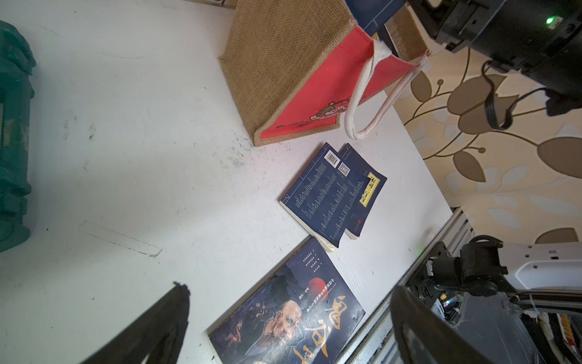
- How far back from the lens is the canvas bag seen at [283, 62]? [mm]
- Approximately 288 millimeters.
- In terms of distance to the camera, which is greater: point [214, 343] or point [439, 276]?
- Point [439, 276] is further.
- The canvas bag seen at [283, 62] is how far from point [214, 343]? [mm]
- Straight line: 358 millimeters.
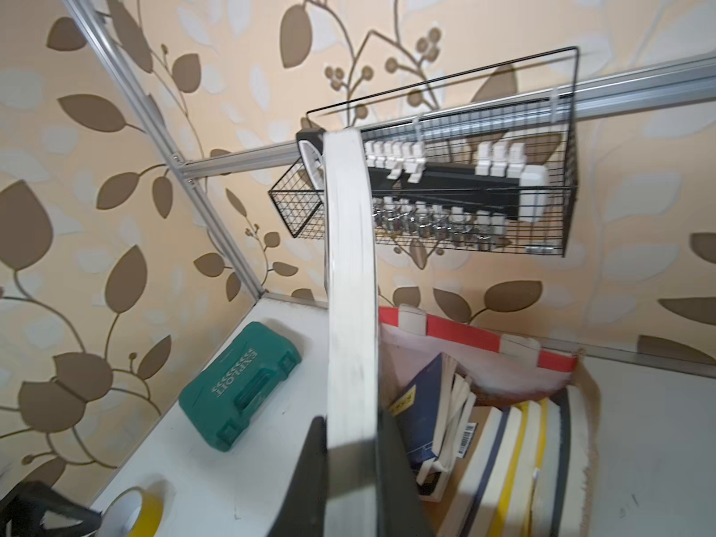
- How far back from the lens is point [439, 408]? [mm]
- Approximately 387 millimeters.
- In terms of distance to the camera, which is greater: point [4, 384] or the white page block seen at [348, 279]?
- Point [4, 384] is further.
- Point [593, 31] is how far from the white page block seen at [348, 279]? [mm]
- Straight line: 417 millimeters.
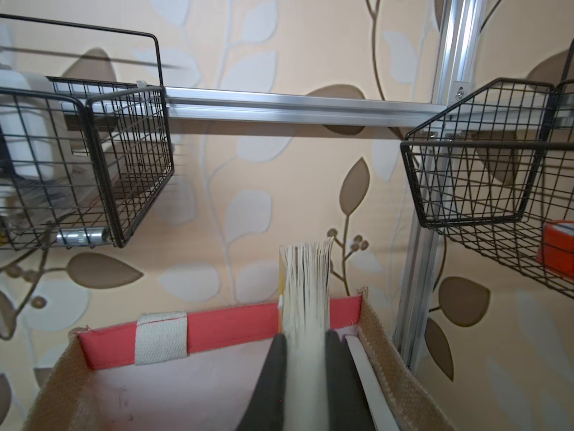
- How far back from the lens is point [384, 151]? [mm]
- Approximately 355 millimeters.
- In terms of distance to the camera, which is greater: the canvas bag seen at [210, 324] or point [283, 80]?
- Point [283, 80] is further.
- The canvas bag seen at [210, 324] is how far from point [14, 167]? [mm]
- Straight line: 166 millimeters.
